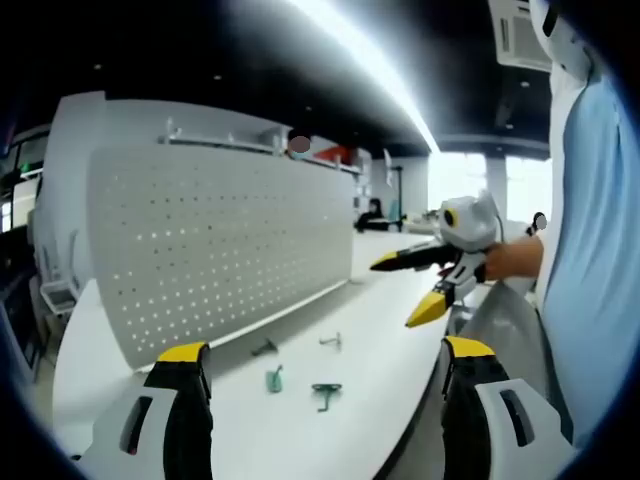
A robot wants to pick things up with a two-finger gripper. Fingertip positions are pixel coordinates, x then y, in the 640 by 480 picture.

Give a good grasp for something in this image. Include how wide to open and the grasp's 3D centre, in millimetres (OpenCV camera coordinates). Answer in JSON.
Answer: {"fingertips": [[259, 381], [286, 378]], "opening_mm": 44, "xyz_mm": [-80, 212, 280]}

